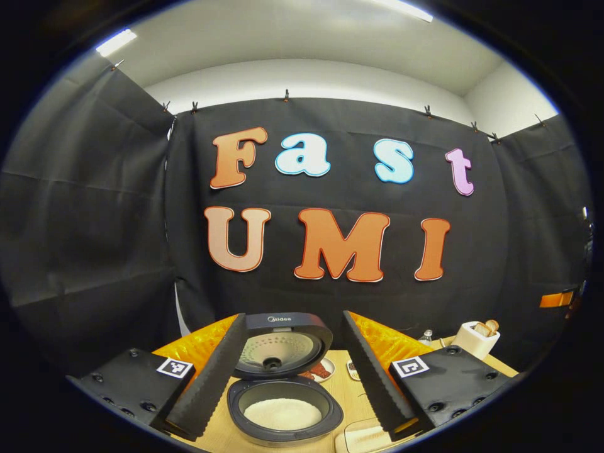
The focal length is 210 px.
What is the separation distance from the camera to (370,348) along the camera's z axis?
89 mm

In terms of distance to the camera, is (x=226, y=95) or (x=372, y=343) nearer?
(x=372, y=343)

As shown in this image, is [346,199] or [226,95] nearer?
[346,199]

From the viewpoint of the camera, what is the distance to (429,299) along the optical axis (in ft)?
2.399

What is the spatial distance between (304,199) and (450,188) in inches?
27.73

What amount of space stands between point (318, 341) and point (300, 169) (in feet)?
2.314

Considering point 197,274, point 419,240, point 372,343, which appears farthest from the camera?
point 197,274

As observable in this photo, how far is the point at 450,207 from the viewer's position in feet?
2.445

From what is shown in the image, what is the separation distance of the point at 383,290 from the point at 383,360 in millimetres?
764

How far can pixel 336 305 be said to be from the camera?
0.757m

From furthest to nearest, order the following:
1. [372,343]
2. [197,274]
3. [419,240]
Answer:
[197,274]
[419,240]
[372,343]

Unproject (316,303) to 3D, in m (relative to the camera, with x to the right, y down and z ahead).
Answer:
(0.061, 0.355, 0.765)

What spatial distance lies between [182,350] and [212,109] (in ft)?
4.163

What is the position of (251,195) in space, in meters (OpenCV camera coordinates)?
(-0.212, -0.151, 0.829)

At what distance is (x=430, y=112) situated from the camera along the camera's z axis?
30.02 inches

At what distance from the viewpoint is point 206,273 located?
2.957 ft

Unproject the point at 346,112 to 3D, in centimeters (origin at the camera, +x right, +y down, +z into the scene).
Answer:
(21.9, -61.2, 79.6)

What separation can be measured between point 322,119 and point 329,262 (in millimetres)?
718

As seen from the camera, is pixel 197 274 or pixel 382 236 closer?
pixel 382 236

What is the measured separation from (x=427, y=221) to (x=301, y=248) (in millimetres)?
557

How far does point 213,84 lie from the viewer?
909mm

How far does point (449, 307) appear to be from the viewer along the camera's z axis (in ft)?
2.380

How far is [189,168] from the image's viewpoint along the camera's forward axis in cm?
91.0
